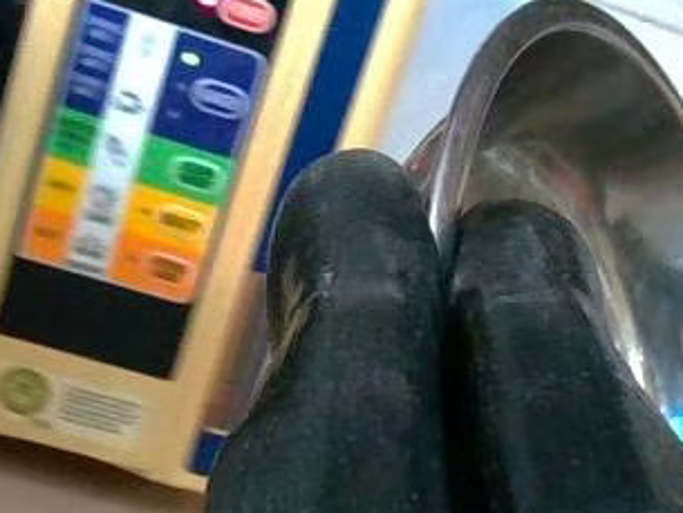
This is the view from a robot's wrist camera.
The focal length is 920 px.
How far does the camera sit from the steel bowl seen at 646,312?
23.3 cm.

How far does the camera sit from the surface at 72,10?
31.1 cm.

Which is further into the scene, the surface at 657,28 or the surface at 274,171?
The surface at 657,28.

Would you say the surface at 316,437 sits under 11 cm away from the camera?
Yes.

